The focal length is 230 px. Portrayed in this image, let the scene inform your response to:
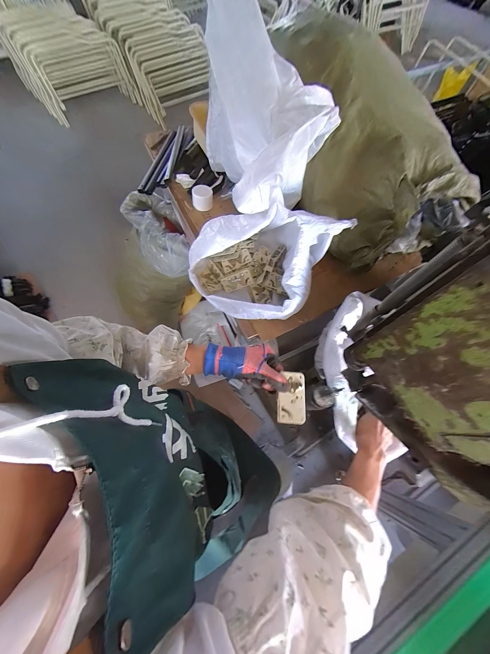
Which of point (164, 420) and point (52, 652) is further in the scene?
point (164, 420)

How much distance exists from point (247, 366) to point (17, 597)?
29.1cm

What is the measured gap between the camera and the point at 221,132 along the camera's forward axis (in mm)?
686

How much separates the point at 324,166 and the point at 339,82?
223 mm

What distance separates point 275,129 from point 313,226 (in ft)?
0.692

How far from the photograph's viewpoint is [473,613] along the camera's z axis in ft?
1.390

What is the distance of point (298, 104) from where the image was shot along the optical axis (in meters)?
0.440

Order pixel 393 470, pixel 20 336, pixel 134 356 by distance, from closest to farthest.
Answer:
pixel 20 336
pixel 134 356
pixel 393 470

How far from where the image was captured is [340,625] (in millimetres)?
213

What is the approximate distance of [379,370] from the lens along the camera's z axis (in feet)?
0.618

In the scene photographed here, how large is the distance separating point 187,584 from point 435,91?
8.906 ft

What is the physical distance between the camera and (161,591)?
0.565 ft

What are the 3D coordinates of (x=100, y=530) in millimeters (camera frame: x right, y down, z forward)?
(-112, 157, 180)

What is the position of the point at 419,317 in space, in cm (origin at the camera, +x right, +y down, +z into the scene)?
(10.0, -0.5, 13.4)

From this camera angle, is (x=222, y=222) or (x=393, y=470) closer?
(x=222, y=222)

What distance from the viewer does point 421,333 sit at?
0.453 feet

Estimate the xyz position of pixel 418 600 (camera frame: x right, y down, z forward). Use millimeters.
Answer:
(341, 537, 460)

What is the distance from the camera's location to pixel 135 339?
40.2cm

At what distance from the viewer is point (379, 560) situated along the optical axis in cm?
28.5

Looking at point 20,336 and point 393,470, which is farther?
point 393,470

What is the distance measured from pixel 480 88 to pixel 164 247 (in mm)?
1986

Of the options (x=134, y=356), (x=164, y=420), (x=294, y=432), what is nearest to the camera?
(x=164, y=420)

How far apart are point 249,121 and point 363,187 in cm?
33.0
